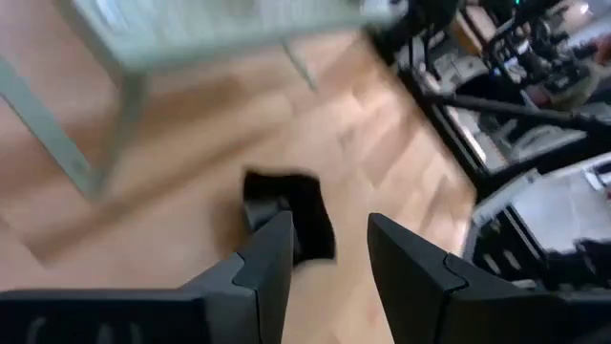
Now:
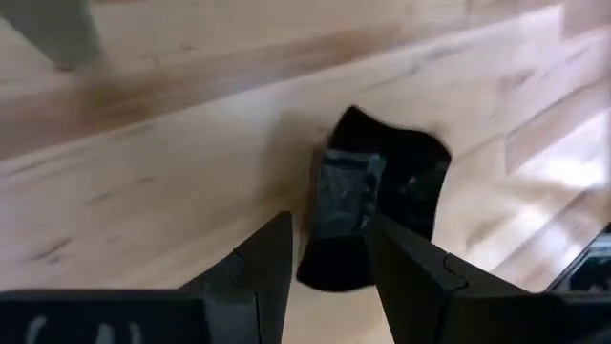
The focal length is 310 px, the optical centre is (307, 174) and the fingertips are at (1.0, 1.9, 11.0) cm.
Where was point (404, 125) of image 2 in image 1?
[284, 174]
